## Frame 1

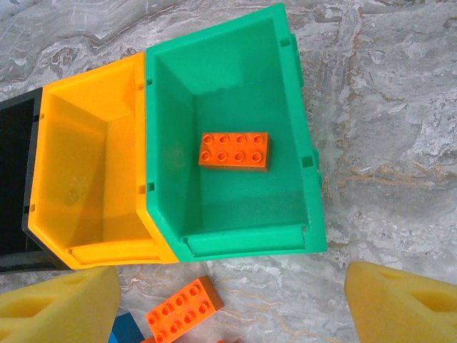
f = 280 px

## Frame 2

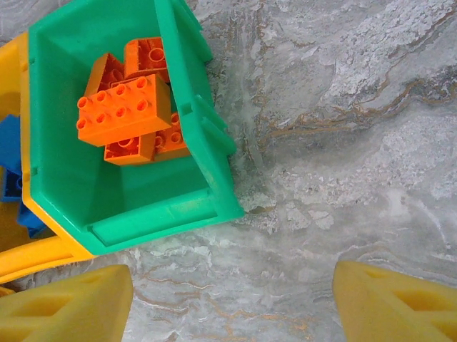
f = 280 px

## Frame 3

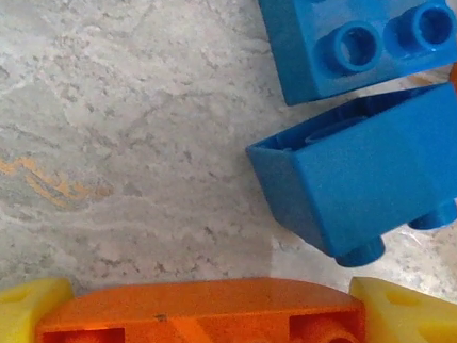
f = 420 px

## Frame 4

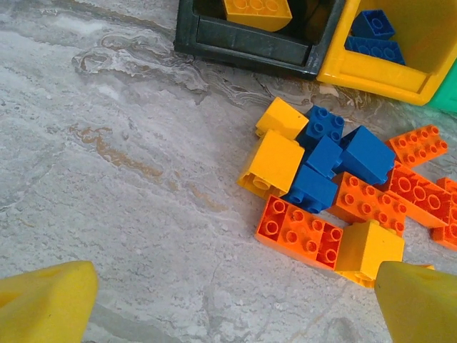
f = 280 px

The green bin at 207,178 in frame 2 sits sixteen centimetres from the camera.
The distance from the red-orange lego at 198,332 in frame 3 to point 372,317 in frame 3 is three centimetres.
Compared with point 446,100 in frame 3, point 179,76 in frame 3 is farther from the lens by two centimetres.
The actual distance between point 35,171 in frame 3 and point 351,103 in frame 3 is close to seven centimetres.
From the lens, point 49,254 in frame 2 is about twenty-two centimetres away.
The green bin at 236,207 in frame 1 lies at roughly twenty-six centimetres from the camera.
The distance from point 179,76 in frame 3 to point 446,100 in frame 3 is five centimetres.
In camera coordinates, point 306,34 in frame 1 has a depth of twenty-eight centimetres.
